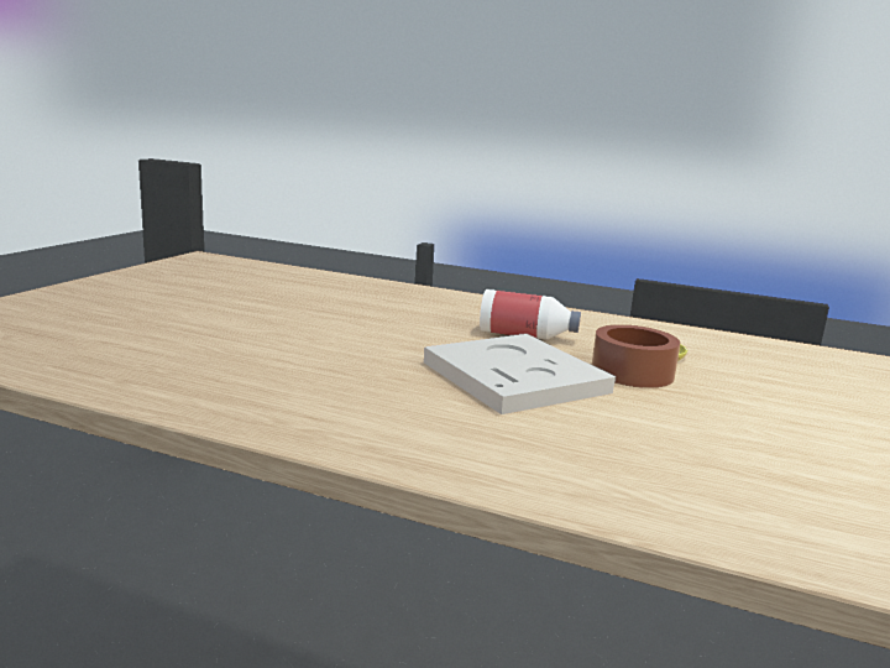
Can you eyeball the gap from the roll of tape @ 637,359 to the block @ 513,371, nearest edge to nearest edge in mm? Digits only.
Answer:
22
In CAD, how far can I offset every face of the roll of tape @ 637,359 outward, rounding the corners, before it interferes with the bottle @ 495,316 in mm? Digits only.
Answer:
60
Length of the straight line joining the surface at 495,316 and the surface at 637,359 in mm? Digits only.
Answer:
225
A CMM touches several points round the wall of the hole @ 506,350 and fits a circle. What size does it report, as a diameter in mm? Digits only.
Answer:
51
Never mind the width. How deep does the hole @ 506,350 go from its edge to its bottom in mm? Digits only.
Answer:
5
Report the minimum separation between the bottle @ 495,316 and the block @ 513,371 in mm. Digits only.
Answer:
27
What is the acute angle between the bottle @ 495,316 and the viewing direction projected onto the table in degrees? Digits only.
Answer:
77
